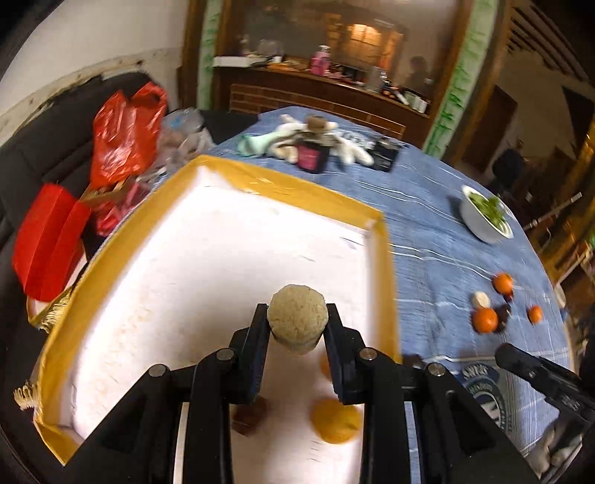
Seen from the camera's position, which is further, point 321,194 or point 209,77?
point 209,77

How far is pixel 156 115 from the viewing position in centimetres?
48.4

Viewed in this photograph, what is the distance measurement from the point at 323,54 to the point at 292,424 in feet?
4.259

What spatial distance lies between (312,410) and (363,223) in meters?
0.206

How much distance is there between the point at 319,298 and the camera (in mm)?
106

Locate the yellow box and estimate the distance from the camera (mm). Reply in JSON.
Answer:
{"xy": [383, 260], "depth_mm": 215}

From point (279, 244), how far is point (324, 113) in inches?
22.25

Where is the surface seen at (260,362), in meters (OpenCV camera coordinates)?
(-0.014, 0.042, 0.078)

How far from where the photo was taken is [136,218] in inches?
6.24

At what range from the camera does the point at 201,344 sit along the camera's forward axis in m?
0.148

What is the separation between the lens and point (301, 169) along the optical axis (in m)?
0.347

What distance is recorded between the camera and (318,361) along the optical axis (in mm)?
161

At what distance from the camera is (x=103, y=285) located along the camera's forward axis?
0.129 meters

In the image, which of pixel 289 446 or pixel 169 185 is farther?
pixel 169 185

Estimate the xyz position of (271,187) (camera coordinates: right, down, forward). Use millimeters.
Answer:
(-29, -73, 255)

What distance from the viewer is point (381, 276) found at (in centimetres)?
20.9

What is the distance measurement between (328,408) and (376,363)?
0.077m

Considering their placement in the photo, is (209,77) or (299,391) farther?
(209,77)
